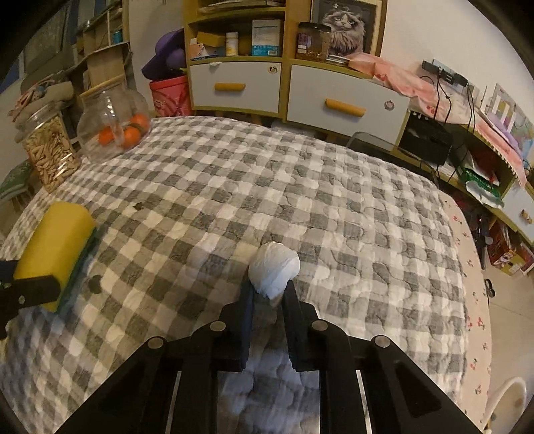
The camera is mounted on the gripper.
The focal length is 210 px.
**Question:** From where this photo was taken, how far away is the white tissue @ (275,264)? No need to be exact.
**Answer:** It's about 11 centimetres away.

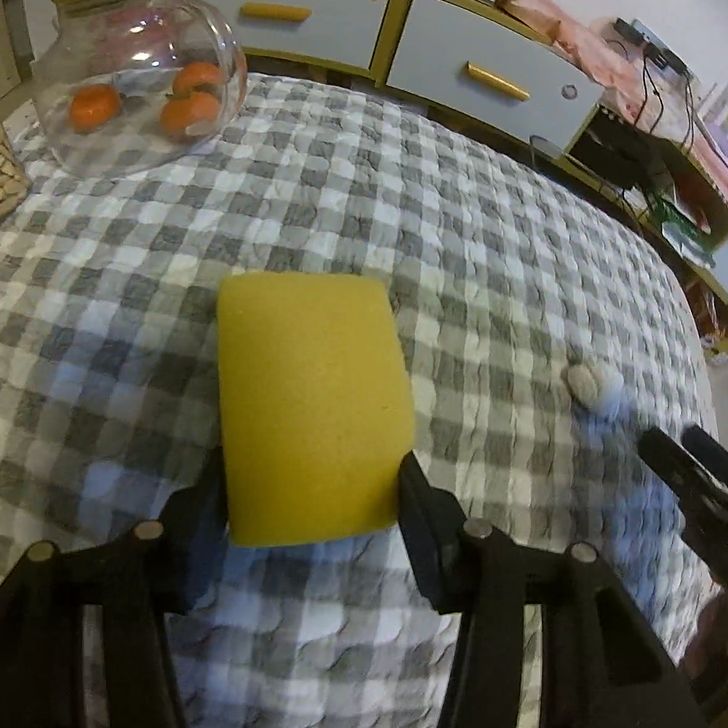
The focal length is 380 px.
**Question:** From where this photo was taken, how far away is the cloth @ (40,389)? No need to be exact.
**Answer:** It's about 13 centimetres away.

